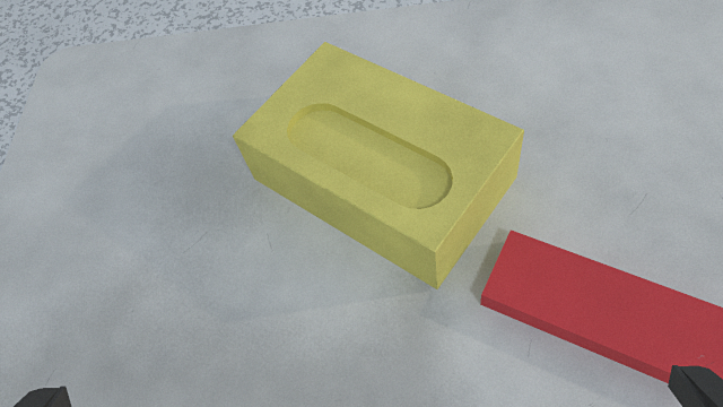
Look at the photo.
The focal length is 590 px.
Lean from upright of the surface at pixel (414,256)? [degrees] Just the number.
0
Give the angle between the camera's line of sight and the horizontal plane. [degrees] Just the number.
57
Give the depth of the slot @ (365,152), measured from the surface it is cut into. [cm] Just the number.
0.5
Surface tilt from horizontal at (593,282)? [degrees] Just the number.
0
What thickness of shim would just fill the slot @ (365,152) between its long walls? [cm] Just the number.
2.8
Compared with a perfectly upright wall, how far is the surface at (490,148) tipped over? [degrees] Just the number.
90
